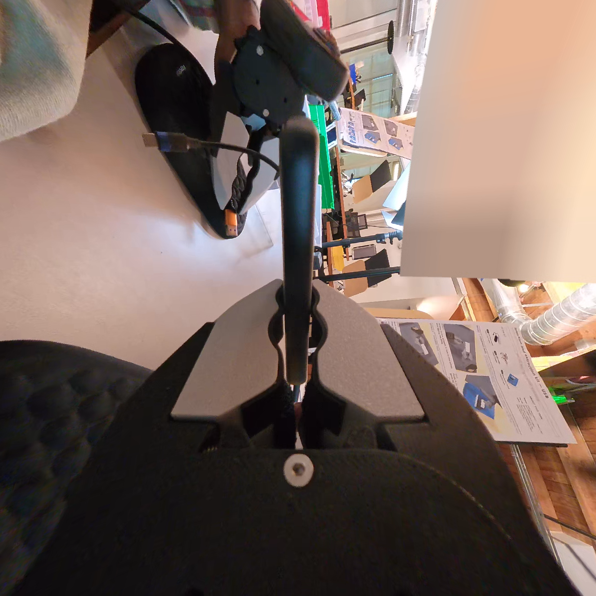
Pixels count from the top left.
What's the depth to the spot at pixel (543, 326)? Roughly is fine. 2440 mm.
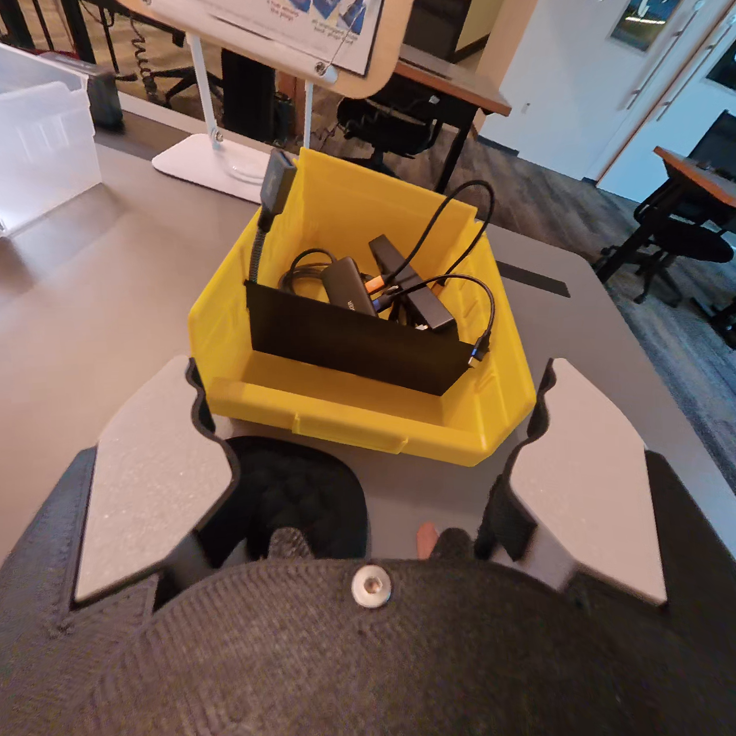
What's the depth to the spot at pixel (330, 218)? Roughly is fine. 389 mm.
